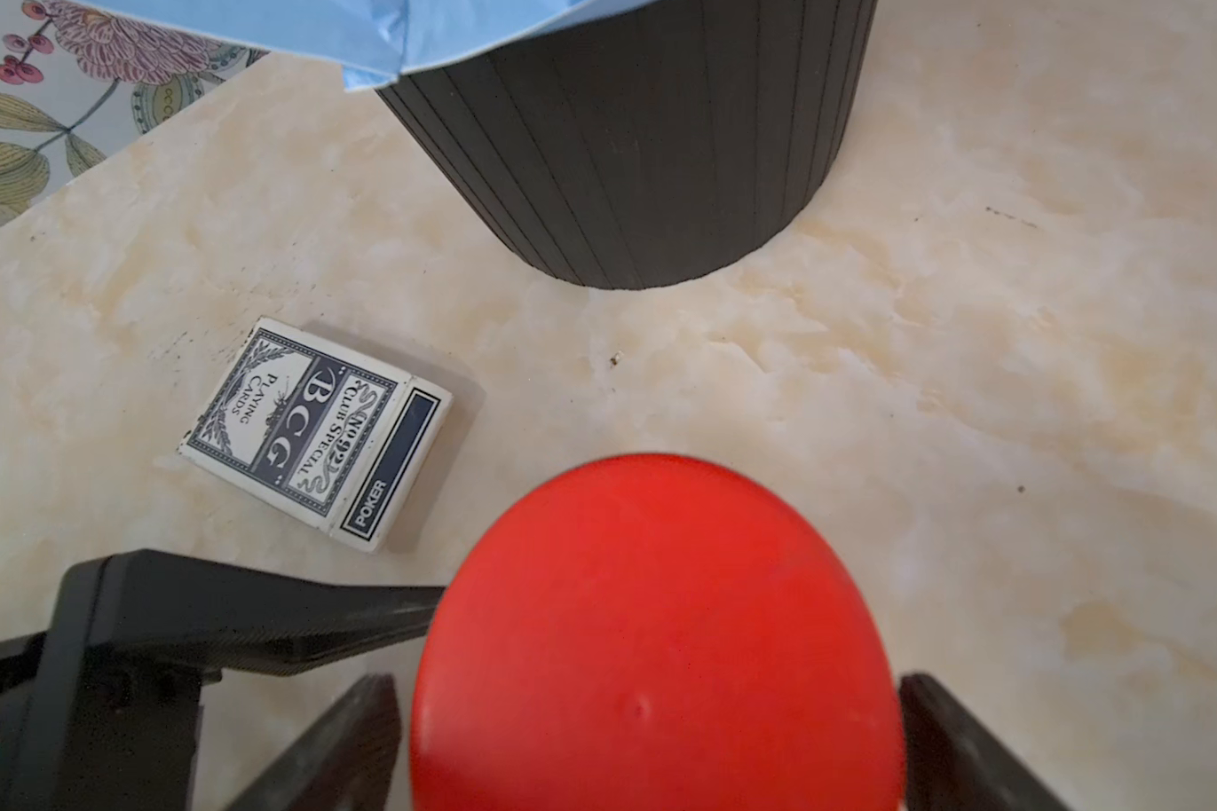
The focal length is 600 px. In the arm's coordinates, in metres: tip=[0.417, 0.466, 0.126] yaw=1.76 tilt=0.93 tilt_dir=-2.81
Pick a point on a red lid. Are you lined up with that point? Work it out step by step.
Red lid: pixel (659, 744)
Spot straight below the gripper: (646, 719)
Gap right in the image ≈ 0.006 m
Gap up in the image ≈ -0.002 m
Image right, in the arm's axes = (cos(yaw), sin(yaw)) = (cos(1.76), sin(1.76)) = (-0.188, 0.982)
Image up, in the arm's axes = (-sin(yaw), cos(yaw)) = (-0.982, -0.188)
Move = gap right × image right + gap up × image up = 0.006 × (-0.188, 0.982) + (-0.002) × (-0.982, -0.188) = (0.001, 0.006) m
New position = tip + move = (0.417, 0.466) + (0.001, 0.006) = (0.418, 0.472) m
Length of the move = √(0.001² + 0.006²) = 0.006 m
Lined up (within 0.02 m)? 0.006 < 0.02, so yes
